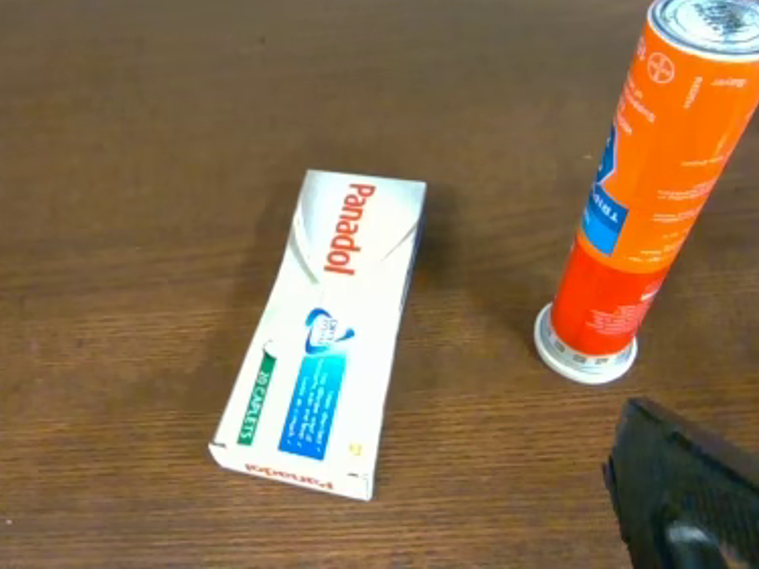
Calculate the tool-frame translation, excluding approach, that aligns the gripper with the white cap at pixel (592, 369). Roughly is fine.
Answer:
right by 10 cm and down by 8 cm
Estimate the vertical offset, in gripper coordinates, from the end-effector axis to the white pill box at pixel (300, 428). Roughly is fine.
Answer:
down by 8 cm
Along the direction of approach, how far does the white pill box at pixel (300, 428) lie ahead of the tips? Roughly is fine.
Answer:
8 cm
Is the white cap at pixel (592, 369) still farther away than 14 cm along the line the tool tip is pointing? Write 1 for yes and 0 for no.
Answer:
0
